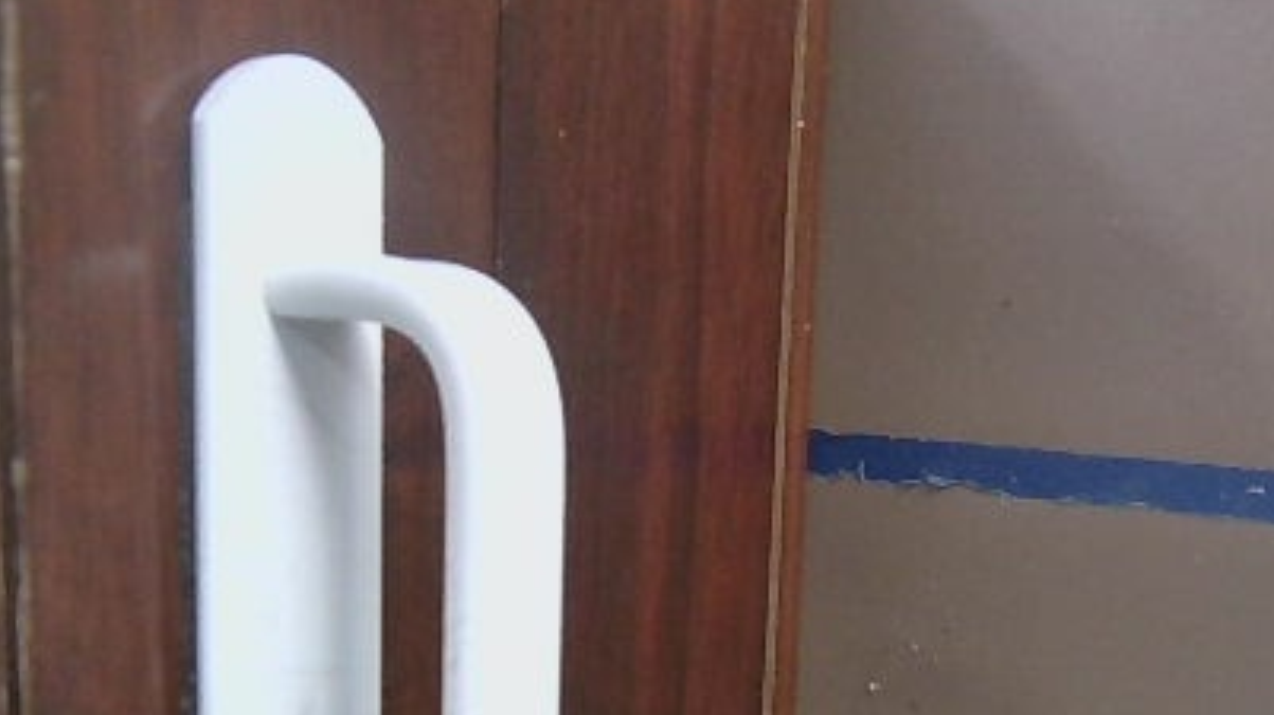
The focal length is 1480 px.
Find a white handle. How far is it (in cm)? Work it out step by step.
Location: (293, 281)
Endpoints: (202, 696), (558, 692)
Size in pixels = sqrt((558 - 202)**2 + (696 - 692)**2) = 356 px
Physical size ~ 3.9 cm
Distance = focal length * physical size / size in pixels = 1480 * 3.9 / 356 = 16.2 cm
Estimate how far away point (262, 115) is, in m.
0.159
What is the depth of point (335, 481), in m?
0.173
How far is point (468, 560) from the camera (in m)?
0.155
